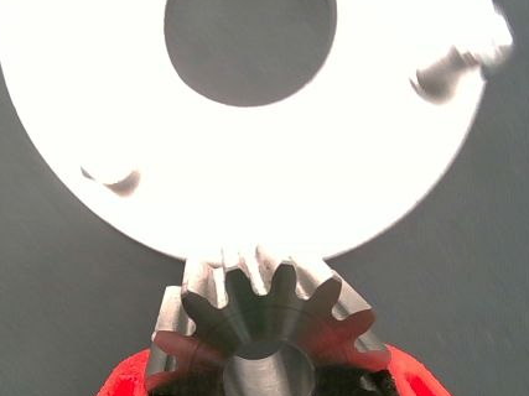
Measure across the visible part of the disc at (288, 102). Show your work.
True size ≈ 13.4 cm
Endpoints: (13, 102), (480, 102)
Size in pixels = 480 − 13 = 467 px
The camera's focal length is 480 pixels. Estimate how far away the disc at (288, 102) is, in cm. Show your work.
Depth = focal length × true size / size in pixels = 480 × 13.4 / 467 = 13.8 cm
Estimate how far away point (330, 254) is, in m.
0.141
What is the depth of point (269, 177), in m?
0.138
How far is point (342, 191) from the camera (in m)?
0.139
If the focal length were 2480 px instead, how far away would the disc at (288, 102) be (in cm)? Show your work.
Depth = focal length × true size / size in pixels = 2480 × 13.4 / 467 = 71.2 cm
